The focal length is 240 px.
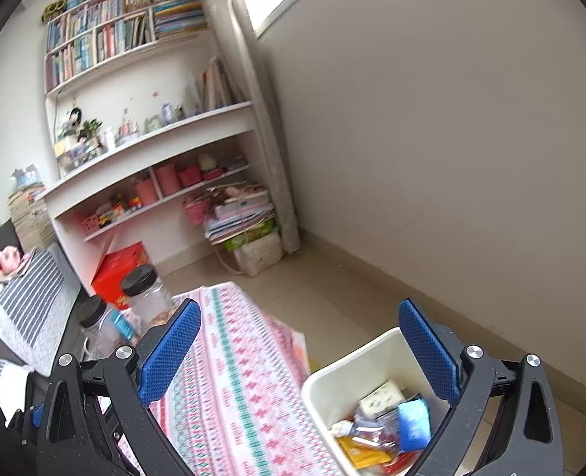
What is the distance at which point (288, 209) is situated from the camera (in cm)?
108.6

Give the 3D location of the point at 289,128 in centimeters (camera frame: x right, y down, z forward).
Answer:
(-1.9, -47.1, 97.4)

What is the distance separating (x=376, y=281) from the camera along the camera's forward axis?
84.3cm

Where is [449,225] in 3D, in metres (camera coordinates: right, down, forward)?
(0.371, -0.028, 0.489)

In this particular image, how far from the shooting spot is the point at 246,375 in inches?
14.48

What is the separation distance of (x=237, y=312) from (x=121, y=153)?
0.73 metres

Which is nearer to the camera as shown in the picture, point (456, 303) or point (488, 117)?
point (488, 117)

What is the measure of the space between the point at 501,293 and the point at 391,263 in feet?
1.26

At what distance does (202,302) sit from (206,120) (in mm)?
678

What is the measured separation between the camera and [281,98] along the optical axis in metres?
0.93

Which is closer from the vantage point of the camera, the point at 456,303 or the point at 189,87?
the point at 456,303

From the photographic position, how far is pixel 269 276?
1101mm

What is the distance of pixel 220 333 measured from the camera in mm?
468

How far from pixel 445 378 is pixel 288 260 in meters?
1.11

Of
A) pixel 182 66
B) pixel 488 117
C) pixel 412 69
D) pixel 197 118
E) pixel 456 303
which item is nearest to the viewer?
pixel 488 117

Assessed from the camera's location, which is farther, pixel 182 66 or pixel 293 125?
pixel 182 66

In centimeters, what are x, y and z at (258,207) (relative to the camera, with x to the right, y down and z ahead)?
(-15.2, -13.8, 107.2)

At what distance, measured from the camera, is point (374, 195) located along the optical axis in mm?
697

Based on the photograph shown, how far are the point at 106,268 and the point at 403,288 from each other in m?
1.29

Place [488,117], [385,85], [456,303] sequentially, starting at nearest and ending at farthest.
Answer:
[488,117] → [385,85] → [456,303]

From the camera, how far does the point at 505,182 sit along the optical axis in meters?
0.32

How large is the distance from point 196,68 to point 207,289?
1.23 meters

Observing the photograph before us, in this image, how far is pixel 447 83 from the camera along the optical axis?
340 millimetres
